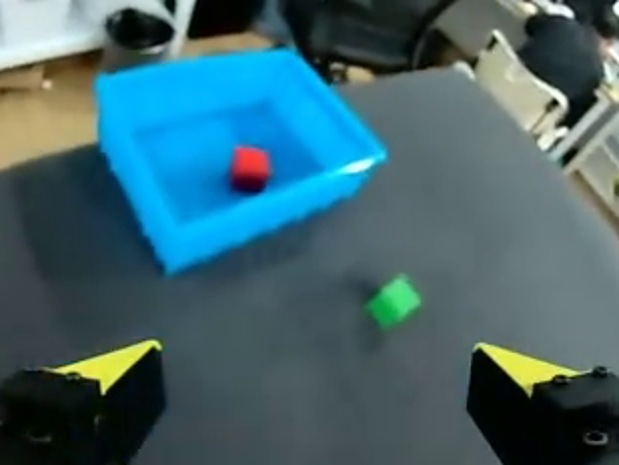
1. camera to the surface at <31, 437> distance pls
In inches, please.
2.6 in
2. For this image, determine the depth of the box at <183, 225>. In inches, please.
10.7 in
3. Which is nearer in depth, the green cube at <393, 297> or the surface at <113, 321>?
the surface at <113, 321>
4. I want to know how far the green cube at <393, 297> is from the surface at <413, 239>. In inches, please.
4.5 in
